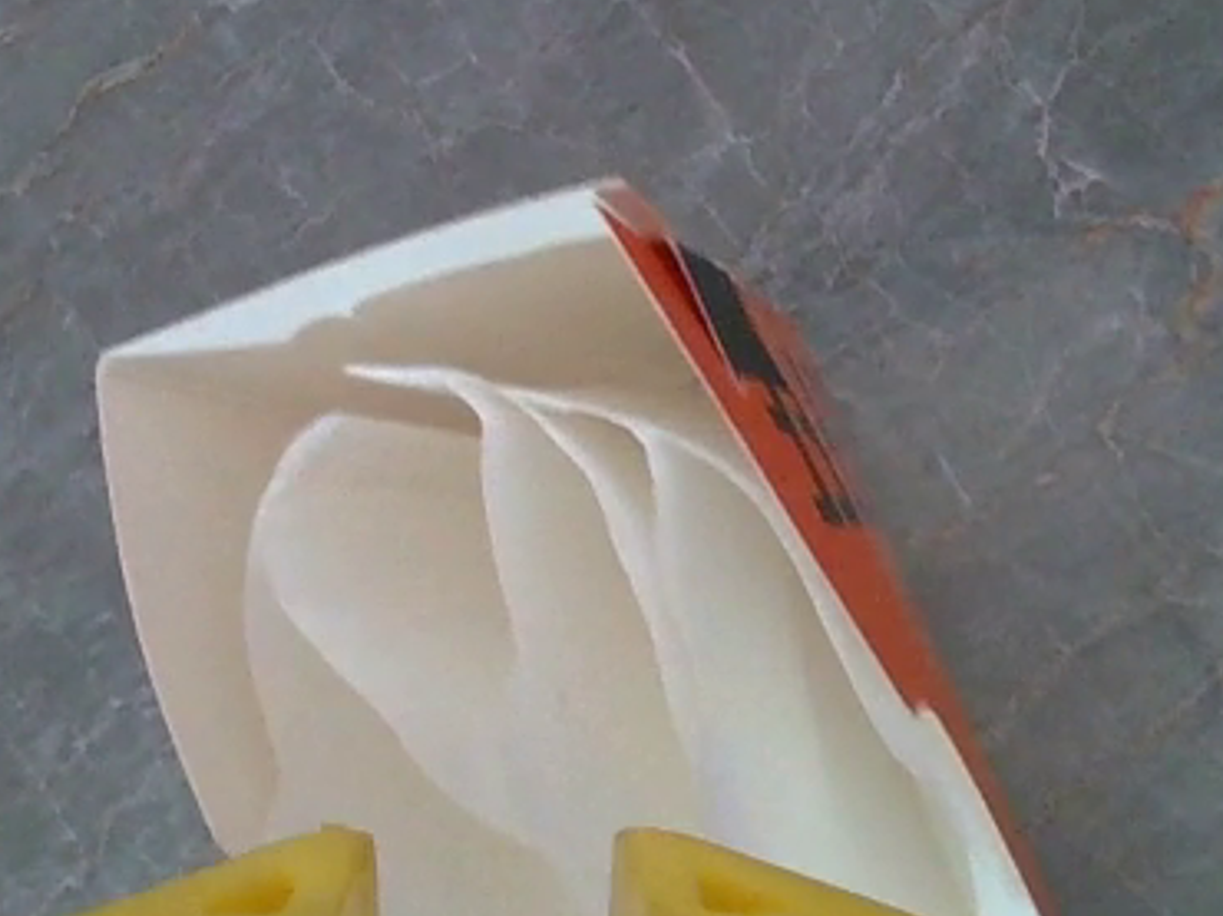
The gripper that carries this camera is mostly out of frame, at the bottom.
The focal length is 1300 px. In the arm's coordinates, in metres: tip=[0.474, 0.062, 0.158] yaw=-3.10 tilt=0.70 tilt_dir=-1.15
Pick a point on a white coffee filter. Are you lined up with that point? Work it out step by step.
White coffee filter: at (480, 616)
Spot straight below the gripper: (734, 753)
Error right in the image: about -0.011 m
Error up in the image: about 0.020 m
Image right, in the arm's axes = (cos(yaw), sin(yaw)) = (cos(-3.10), sin(-3.10)) = (-0.999, -0.042)
Image up, in the arm's axes = (-sin(yaw), cos(yaw)) = (0.042, -0.999)
Move = error right * image right + error up * image up = -0.011 * (-0.999, -0.042) + 0.020 * (0.042, -0.999) = (0.012, -0.020) m
Target = tip + move = (0.474, 0.062) + (0.012, -0.020) = (0.486, 0.042) m
Distance to move = sqrt(0.012^2 + (-0.020)^2) = 0.023 m
Lined up (within 0.02 m)? 0.023 >= 0.02, so no
